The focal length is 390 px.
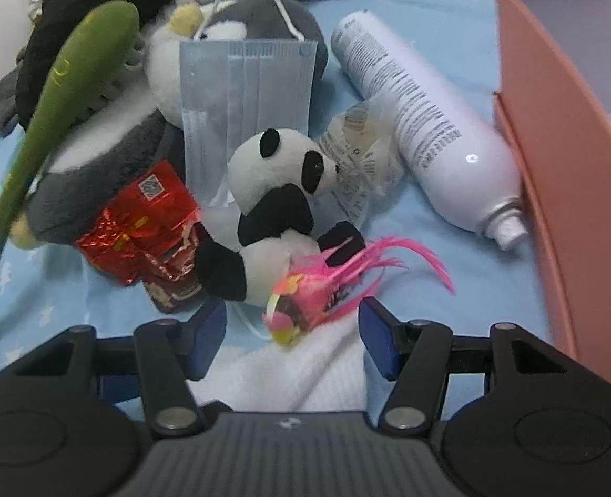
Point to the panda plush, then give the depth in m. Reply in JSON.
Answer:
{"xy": [275, 202], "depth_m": 0.211}

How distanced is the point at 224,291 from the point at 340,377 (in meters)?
0.09

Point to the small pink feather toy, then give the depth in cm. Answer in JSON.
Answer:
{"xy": [311, 291], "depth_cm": 19.3}

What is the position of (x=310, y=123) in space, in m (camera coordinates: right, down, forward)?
(0.004, -0.102, 0.307)

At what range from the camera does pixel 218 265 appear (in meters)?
0.22

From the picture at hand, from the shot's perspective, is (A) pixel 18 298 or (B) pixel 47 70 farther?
(B) pixel 47 70

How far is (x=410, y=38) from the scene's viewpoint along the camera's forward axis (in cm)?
32.6

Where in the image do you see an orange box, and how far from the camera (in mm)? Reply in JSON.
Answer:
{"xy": [564, 139], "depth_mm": 134}

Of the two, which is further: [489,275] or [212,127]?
[212,127]

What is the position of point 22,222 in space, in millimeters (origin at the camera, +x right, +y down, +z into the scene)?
(-241, -16, 270)

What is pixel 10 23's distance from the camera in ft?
3.67

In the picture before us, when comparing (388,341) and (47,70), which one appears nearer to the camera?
(388,341)

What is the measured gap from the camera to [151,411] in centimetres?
5.9

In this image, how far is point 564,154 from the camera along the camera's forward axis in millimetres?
138

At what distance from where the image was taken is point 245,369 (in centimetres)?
19.6

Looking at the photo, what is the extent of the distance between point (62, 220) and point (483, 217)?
29.5 cm

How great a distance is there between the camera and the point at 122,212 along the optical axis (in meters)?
0.27

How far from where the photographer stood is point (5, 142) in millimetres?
561

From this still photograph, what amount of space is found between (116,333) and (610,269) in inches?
11.71

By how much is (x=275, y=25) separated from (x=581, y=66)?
221 millimetres
